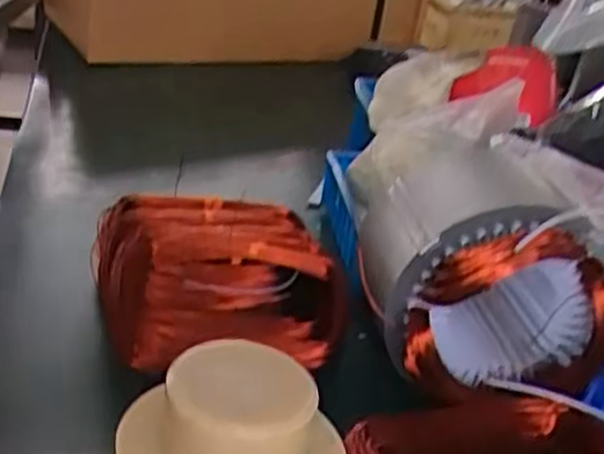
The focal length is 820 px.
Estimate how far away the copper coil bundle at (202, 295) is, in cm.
65.0
